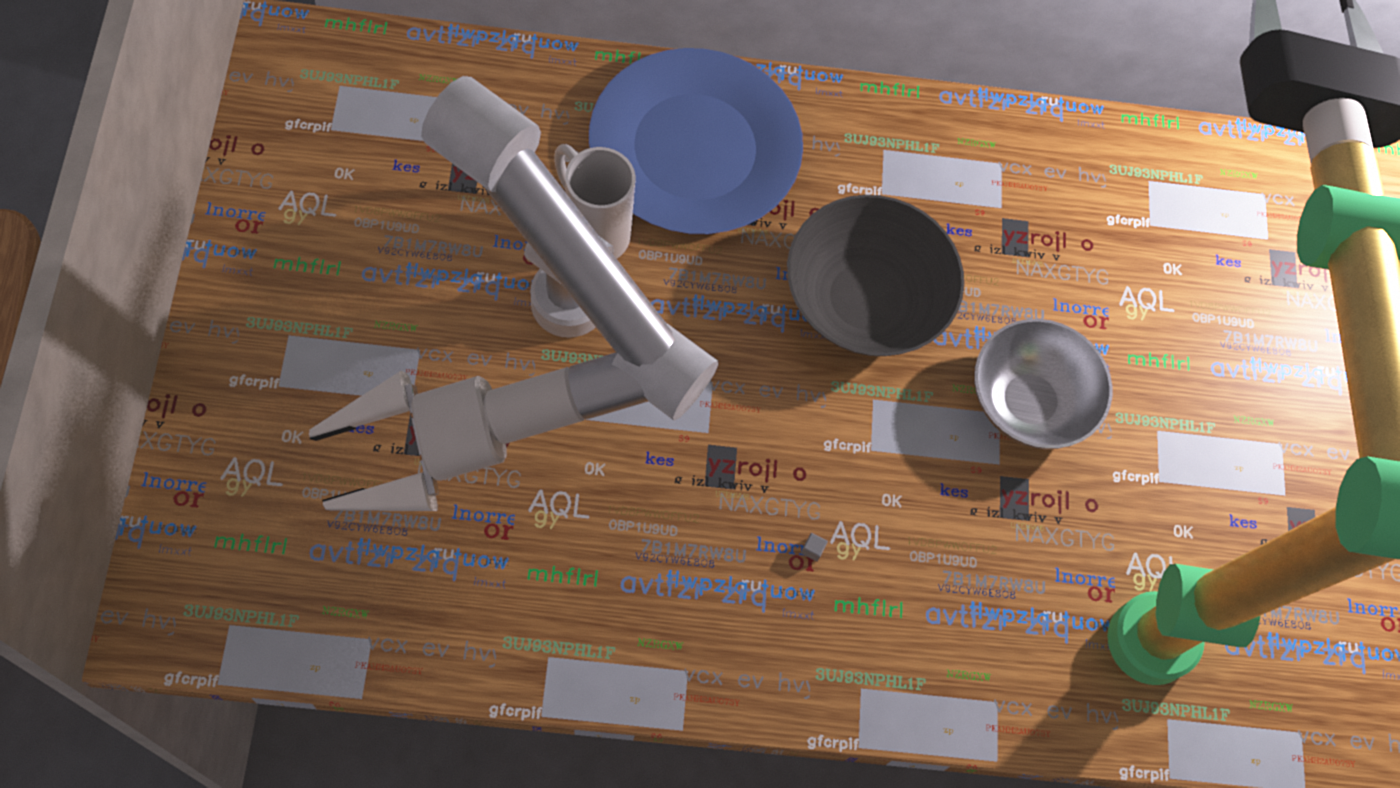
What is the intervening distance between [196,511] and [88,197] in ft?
1.045

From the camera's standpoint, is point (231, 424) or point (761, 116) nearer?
point (231, 424)

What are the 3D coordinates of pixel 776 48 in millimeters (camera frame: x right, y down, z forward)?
(102, -460, 2027)

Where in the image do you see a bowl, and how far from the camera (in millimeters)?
(1043, 384), 1512 millimeters

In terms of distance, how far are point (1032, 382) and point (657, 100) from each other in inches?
19.11

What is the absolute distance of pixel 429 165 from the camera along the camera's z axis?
1.550 metres

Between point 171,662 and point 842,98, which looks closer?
point 171,662

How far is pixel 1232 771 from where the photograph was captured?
1387 millimetres

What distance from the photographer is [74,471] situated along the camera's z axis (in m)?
1.257

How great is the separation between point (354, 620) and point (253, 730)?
76.0 cm

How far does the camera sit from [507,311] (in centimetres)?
149.6

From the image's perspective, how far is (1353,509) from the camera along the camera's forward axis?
0.987 metres

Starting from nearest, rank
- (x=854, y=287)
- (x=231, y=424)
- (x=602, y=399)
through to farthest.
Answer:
(x=602, y=399) < (x=231, y=424) < (x=854, y=287)

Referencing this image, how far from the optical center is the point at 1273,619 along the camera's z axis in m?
1.445

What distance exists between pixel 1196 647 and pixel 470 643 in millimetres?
661

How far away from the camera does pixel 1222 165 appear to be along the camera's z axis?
5.357 feet

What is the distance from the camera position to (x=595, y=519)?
1.424 m

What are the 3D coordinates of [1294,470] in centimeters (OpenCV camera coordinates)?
(58.8, 7.6, 150.5)
